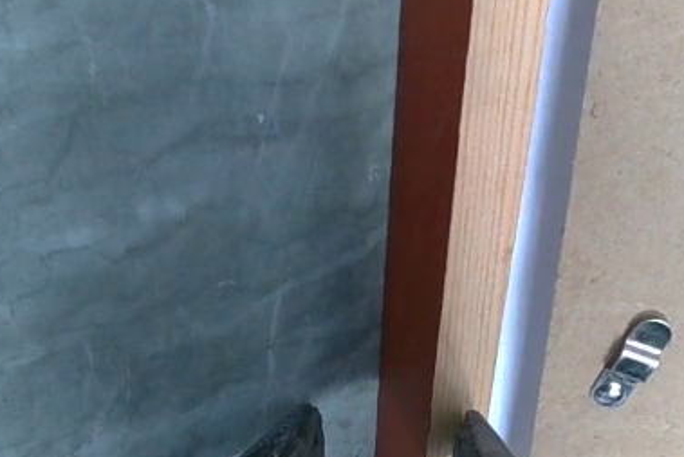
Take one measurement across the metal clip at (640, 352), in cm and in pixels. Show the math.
Physical span ≈ 2.6 cm
Edges: (604, 407), (663, 318)
Apparent span = √((663 − 604)² + (407 − 318)²) = 107 px
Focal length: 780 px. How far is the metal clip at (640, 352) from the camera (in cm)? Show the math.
Depth = focal length × physical span ÷ apparent span = 780 × 2.6 ÷ 107 = 19.0 cm
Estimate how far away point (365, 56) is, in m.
0.123
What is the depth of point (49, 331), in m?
0.117
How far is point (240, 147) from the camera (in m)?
0.119
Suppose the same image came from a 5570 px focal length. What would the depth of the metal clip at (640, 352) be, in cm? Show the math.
Depth = focal length × physical span ÷ apparent span = 5570 × 2.6 ÷ 107 = 135.3 cm
